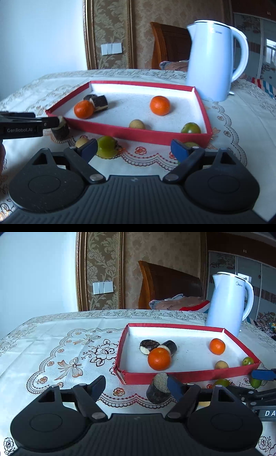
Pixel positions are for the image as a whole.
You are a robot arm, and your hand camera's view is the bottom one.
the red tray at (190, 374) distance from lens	0.190 m
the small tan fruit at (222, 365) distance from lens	0.210 m
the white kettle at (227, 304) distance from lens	0.349 m
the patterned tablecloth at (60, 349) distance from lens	0.292 m
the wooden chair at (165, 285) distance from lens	1.333 m
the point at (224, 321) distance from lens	0.375 m
